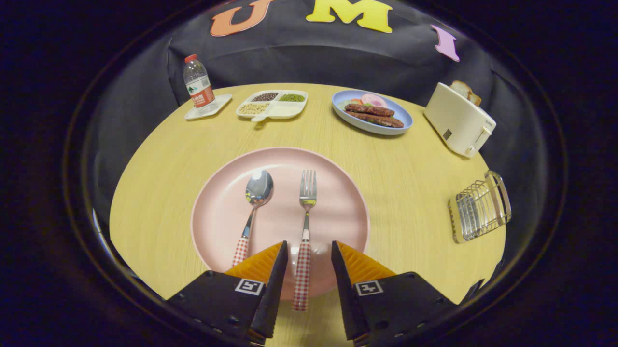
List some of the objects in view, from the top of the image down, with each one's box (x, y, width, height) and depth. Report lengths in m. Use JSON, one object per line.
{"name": "blue plate", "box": [332, 90, 81, 45], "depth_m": 0.333}
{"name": "white divided tray", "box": [236, 90, 72, 32], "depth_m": 0.302}
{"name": "grilled sausage", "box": [345, 104, 49, 13], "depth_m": 0.284}
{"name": "grilled sausage", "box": [346, 111, 58, 17], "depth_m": 0.266}
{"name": "pink plate", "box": [191, 147, 179, 153], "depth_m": 0.163}
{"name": "fork with checkered handle", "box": [292, 170, 25, 141], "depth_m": 0.194}
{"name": "spoon with checkered handle", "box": [232, 170, 41, 97], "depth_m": 0.182}

